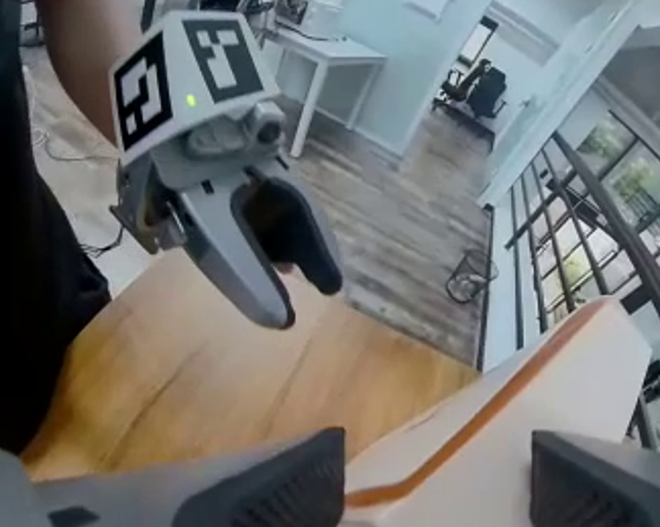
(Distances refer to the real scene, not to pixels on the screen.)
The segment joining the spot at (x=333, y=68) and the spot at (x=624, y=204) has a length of 6.18 meters.
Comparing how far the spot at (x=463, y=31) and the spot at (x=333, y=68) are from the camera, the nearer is the spot at (x=463, y=31).
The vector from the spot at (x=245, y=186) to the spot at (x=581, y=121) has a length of 6.14 meters.
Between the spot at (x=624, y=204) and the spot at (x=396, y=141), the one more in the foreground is the spot at (x=396, y=141).
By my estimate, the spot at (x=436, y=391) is 0.44 meters from the camera.
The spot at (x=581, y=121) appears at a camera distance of 3.89 meters.
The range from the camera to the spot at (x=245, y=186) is 0.21 meters.
